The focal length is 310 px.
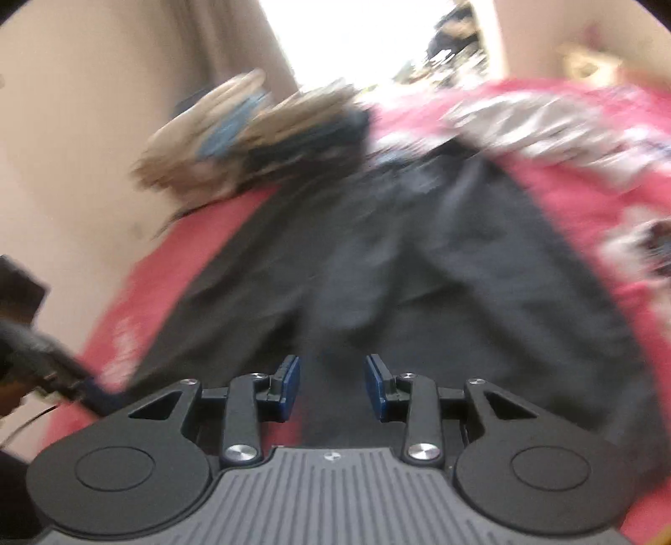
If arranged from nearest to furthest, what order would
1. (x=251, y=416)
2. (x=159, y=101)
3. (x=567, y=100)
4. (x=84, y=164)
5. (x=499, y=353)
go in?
1. (x=251, y=416)
2. (x=499, y=353)
3. (x=567, y=100)
4. (x=84, y=164)
5. (x=159, y=101)

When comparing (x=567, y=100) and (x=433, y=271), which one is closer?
(x=433, y=271)

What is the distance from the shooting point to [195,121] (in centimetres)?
52.3

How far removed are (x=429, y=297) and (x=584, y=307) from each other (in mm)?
143

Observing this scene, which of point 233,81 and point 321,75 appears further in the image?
point 321,75

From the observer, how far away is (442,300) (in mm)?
255

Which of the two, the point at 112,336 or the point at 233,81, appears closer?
the point at 112,336

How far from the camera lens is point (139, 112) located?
1.236 meters

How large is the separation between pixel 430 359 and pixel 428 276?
3.16 inches

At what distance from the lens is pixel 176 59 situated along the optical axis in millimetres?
1364

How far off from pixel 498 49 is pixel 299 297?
1.845 meters

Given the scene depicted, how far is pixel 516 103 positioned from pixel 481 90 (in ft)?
0.915

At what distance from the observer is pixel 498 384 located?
0.193 metres

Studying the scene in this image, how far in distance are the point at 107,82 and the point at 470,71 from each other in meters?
2.195

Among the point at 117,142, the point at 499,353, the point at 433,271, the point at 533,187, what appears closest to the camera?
the point at 499,353

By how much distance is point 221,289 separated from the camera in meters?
0.376

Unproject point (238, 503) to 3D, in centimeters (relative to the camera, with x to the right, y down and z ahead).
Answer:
(-1.6, 3.6, 4.1)

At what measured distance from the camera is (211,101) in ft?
1.799

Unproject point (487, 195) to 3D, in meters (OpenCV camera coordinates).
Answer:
(0.183, -0.111, 0.334)

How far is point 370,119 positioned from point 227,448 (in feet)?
2.178

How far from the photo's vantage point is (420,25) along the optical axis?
1671mm

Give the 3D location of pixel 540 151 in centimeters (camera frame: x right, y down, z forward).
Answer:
(31.0, -20.5, 36.5)

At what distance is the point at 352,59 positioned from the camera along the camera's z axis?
203.2 centimetres
